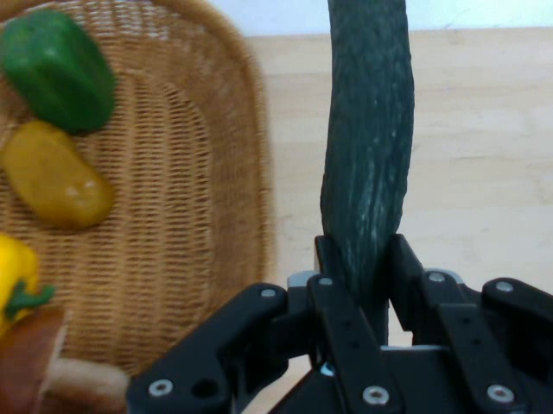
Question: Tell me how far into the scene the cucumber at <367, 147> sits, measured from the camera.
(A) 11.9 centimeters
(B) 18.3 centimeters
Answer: (B)

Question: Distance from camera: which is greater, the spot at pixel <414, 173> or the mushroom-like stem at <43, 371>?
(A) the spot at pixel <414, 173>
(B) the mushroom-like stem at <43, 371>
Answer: (A)

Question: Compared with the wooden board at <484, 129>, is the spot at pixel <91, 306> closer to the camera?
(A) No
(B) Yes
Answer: (B)

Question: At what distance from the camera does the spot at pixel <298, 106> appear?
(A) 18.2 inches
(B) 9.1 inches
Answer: (A)

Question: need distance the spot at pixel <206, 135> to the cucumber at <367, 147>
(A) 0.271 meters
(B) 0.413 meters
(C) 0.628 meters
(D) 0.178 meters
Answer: (A)

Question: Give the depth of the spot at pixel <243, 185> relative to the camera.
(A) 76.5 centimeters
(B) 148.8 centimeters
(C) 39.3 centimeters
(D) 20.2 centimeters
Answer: (C)

